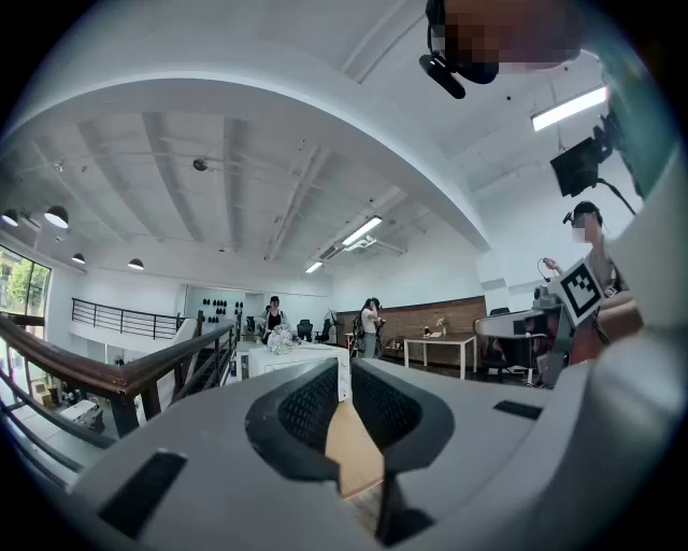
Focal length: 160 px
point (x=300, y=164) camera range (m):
2.27
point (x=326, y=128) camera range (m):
0.76
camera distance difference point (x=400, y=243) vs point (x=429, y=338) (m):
1.66
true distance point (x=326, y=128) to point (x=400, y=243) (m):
4.09
